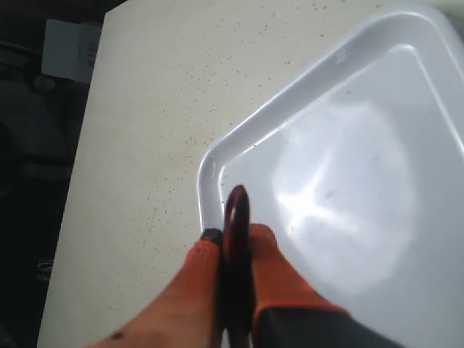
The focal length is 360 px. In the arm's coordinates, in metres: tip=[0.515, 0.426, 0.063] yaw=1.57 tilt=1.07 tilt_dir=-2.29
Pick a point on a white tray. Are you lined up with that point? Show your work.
White tray: pixel (349, 163)
Going straight down, the gripper lands at: (370, 260)
Offset right in the image ≈ -0.008 m
Offset up in the image ≈ 0.047 m
Image right, in the arm's axes = (cos(yaw), sin(yaw)) = (cos(1.57), sin(1.57)) = (0.001, 1.000)
Image up, in the arm's axes = (-sin(yaw), cos(yaw)) = (-1.000, 0.001)
Move = offset right · image right + offset up · image up = -0.008 · (0.001, 1.000) + 0.047 · (-1.000, 0.001) = (-0.047, -0.008) m
Goal = tip + move = (0.515, 0.426) + (-0.047, -0.008) = (0.468, 0.418) m
Length of the move = √((-0.047)² + (-0.008)²) = 0.048 m
Lined up (within 0.02 m)? 0.048 ≥ 0.02, so no
